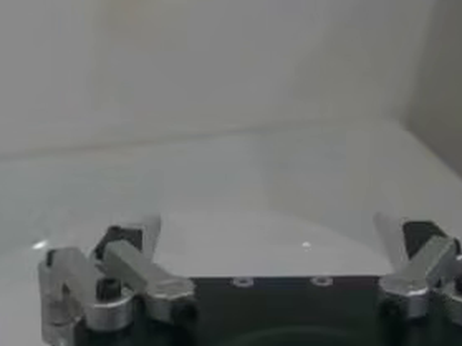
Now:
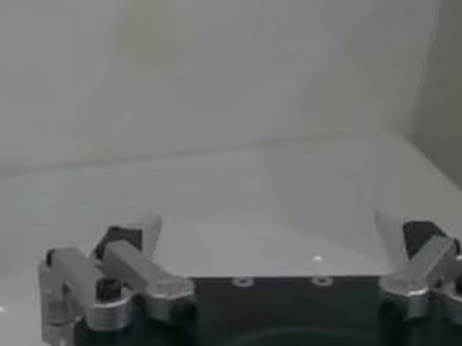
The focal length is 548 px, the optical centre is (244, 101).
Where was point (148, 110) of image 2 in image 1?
[136, 95]
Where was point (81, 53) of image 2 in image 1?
[67, 36]
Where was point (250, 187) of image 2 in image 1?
[241, 174]
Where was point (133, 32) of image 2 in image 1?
[120, 14]
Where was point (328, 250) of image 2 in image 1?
[320, 238]
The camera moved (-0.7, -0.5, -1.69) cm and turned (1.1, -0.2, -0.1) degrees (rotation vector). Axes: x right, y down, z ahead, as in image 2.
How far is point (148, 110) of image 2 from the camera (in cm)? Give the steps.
Same point in image 1: (136, 95)
Lens distortion: small
Without the rotation = (136, 95) rotated by (-1.1, 0.2, 0.1) degrees = (138, 105)
Shift in x = 138 - 148 = -10 px
Pixels from centre = 138 - 244 = -106 px
Depth = (focal length × move right - pixels from centre × move ahead) / shift = (548 × (-0.7) - (-106) × (-1.69)) / (-10) = (-383.6 - 179.14) / (-10) = -562.74 / (-10) = 56.3 cm
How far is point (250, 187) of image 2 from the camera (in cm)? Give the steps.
Same point in image 1: (241, 174)
Lens distortion: small
Without the rotation = (241, 174) rotated by (-1.1, 0.2, 0.1) degrees = (243, 185)
Shift in x = 243 - 250 = -7 px, too small to triangulate
Depth by eye ≈ 51.2 cm
